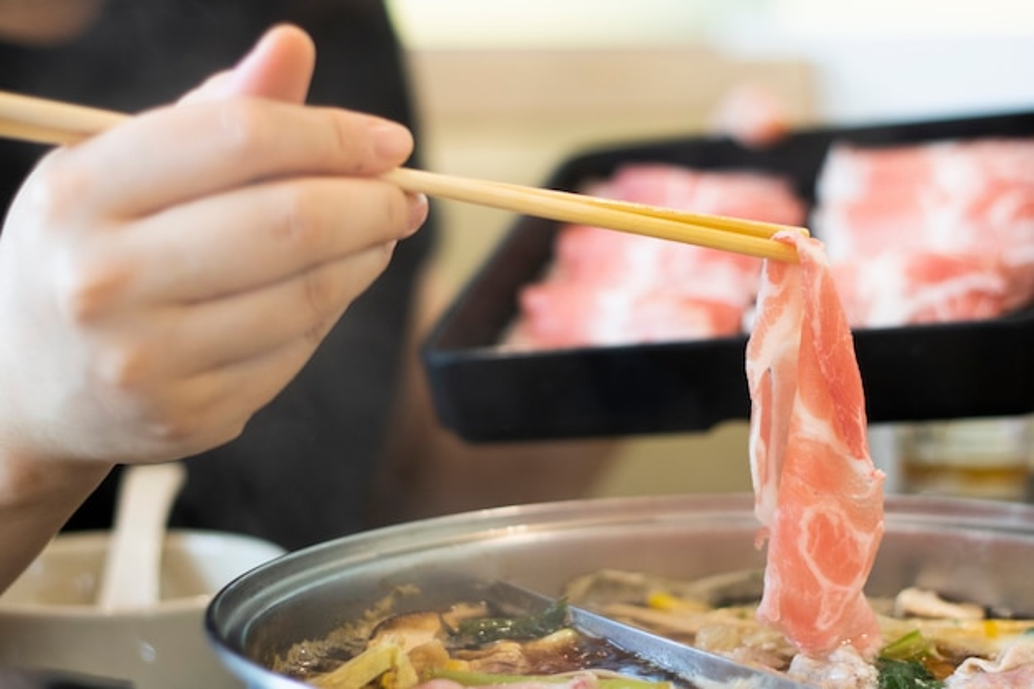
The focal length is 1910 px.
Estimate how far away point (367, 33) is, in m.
0.809
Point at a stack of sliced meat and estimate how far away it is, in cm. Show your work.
Position in the image: (649, 266)
Opposite edges: (507, 342), (795, 197)
Apparent size = sqrt((795 - 507)^2 + (342 - 197)^2) = 322 px
Physical size ≈ 11.0 cm
Distance = focal length * physical size / apparent size = 1910 * 11.0 / 322 = 65.2 cm
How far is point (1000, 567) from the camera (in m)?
0.441
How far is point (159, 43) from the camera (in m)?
0.724
